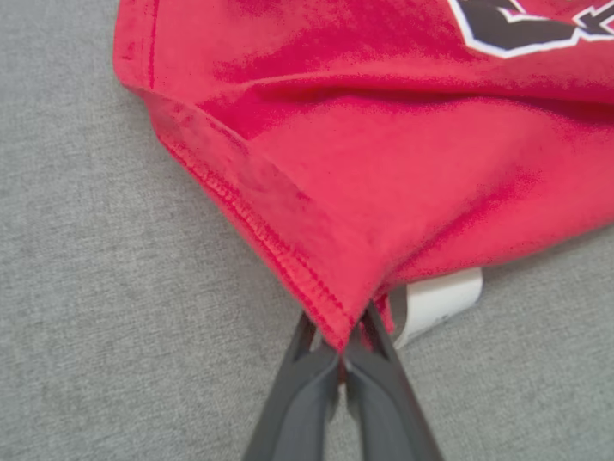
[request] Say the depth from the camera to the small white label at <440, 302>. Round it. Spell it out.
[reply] fifteen centimetres
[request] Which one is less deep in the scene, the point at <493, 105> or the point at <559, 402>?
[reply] the point at <559, 402>
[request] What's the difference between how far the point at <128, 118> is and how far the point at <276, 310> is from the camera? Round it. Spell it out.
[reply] four centimetres
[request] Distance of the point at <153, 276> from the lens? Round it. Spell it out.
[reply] sixteen centimetres
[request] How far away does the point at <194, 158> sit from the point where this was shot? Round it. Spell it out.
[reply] sixteen centimetres
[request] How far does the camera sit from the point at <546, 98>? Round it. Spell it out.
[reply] seventeen centimetres
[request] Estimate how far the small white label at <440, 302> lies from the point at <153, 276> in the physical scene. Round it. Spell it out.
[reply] ten centimetres
